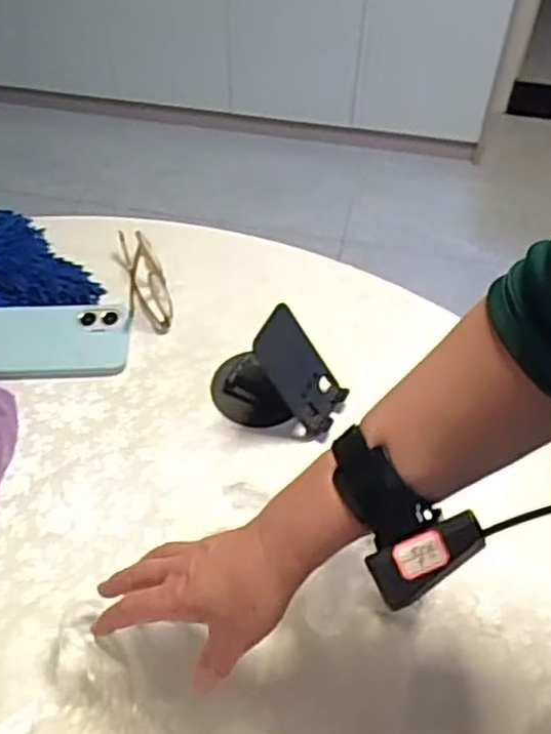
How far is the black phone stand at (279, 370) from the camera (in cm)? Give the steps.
Endpoints: (303, 328), (221, 414)
Real span ≈ 11.0 cm
Span in pixels = √((303 - 221)² + (414 - 328)²) = 119 px
Focal length ≈ 730 px
Distance from the camera = focal length · real span / span in pixels = 730 · 11.0 / 119 = 67.5 cm
